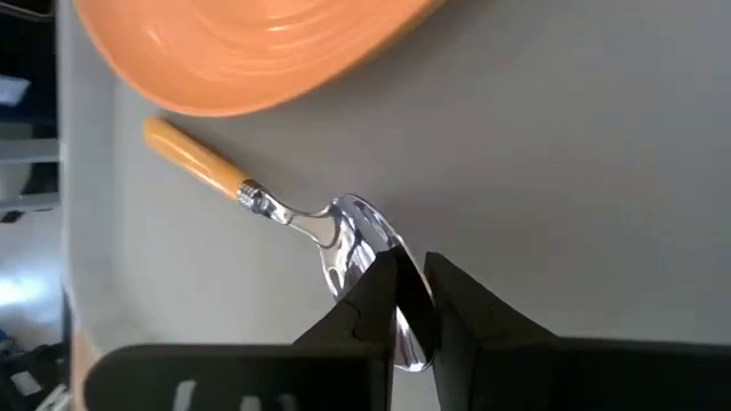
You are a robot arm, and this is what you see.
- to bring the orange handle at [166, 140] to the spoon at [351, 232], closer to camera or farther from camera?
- closer
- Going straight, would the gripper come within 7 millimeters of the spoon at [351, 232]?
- nope
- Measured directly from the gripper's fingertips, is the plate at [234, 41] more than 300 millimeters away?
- nope
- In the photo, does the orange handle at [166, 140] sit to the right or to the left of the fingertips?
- left
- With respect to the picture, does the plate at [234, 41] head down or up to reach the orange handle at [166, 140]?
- down
